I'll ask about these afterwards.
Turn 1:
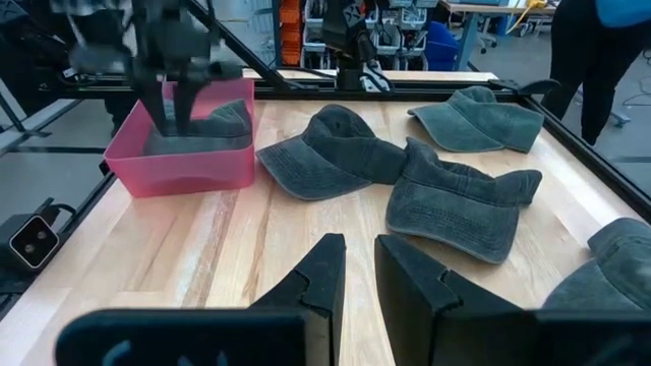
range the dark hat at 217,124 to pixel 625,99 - 3572 mm
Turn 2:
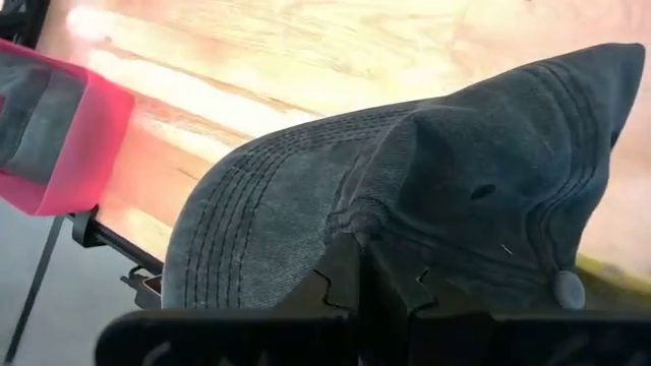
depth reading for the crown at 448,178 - 134 mm
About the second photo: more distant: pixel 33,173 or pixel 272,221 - pixel 33,173
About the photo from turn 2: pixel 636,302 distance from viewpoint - 243 mm
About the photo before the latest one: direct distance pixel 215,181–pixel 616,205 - 547 mm
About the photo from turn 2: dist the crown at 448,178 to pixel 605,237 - 214 mm
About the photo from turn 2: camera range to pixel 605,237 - 256 mm
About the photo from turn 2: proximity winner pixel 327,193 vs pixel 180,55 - pixel 327,193
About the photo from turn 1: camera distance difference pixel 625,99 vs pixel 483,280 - 2401 mm
